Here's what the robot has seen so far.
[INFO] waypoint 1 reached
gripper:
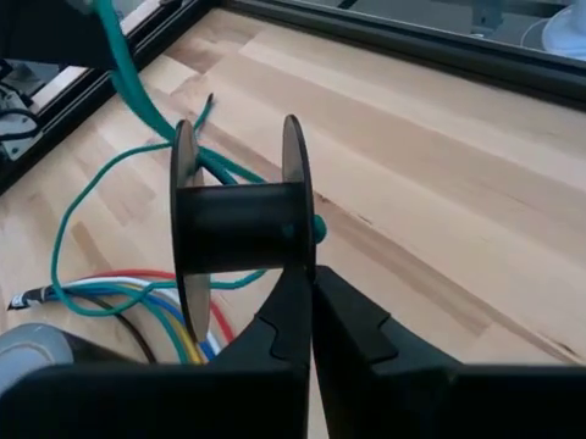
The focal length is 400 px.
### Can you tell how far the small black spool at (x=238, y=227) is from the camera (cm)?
11.1

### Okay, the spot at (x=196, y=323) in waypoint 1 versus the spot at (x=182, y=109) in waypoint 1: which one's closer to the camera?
spot at (x=196, y=323) in waypoint 1

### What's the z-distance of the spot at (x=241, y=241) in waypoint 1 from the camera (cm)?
11.1

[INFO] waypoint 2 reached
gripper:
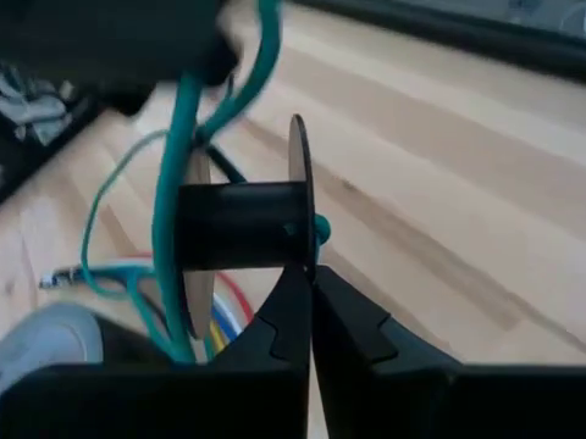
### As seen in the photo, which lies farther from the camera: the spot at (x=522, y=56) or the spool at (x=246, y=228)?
spot at (x=522, y=56)

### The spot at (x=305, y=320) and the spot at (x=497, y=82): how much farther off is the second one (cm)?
21.5

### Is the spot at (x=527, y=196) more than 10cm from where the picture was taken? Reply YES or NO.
YES.

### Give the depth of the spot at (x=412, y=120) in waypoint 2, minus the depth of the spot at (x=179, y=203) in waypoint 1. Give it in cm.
18.7

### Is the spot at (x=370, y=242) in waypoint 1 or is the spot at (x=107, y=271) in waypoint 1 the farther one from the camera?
spot at (x=107, y=271) in waypoint 1

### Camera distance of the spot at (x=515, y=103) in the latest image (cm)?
27.3

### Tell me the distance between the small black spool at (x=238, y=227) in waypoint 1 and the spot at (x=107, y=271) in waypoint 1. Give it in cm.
26.8

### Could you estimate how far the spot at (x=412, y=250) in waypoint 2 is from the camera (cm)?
24.7

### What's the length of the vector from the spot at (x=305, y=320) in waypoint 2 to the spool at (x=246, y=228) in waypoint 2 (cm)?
4.4

